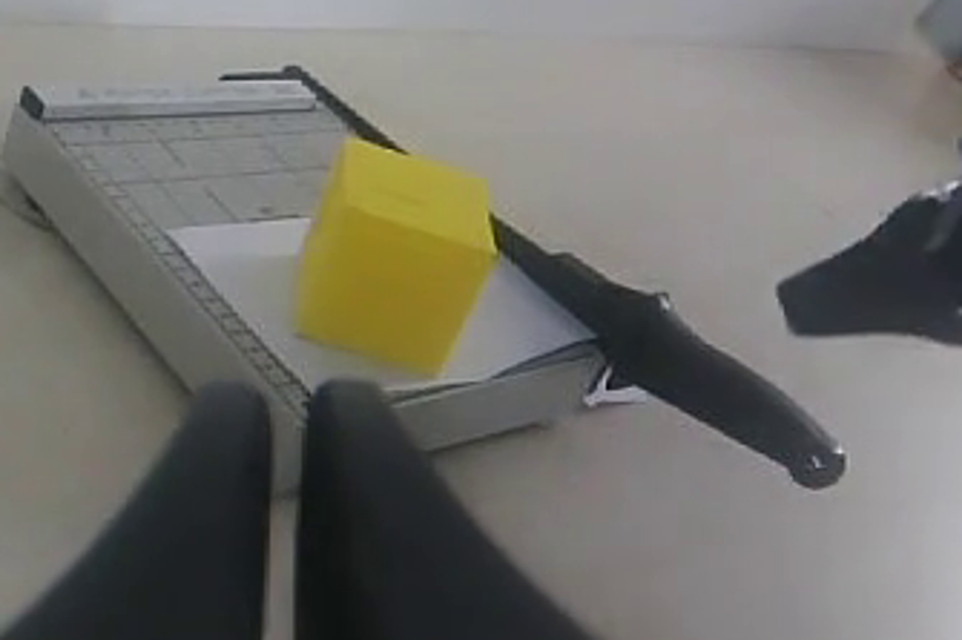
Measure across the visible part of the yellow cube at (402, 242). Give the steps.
Real size ≈ 8.2 cm
Endpoints: (361, 356), (432, 162)
Apparent size = √((432 − 361)² + (356 − 162)²) = 207 px
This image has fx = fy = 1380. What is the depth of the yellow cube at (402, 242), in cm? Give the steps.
Distance = focal length × real size ÷ apparent size = 1380 × 8.2 ÷ 207 = 54.7 cm
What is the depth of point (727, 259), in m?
0.81
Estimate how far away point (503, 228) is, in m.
0.65
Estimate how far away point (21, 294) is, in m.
0.56
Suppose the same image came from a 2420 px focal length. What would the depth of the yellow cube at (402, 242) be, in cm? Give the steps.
Distance = focal length × real size ÷ apparent size = 2420 × 8.2 ÷ 207 = 95.9 cm
